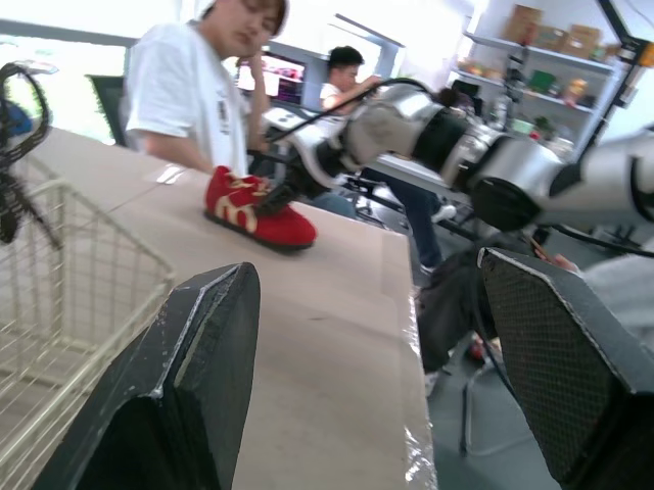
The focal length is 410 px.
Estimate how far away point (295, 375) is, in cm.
33.5
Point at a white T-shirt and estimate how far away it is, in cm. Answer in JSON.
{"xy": [182, 94], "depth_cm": 91.7}
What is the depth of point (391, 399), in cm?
34.0
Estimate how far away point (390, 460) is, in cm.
28.6
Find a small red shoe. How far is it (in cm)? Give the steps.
Location: (287, 232)
Edges: (208, 186), (315, 236)
Size in pixels = √((315 − 208)² + (236 − 186)²) = 118 px
Physical size ≈ 15.2 cm
Depth = focal length × physical size ÷ size in pixels = 410 × 15.2 ÷ 118 = 52.8 cm
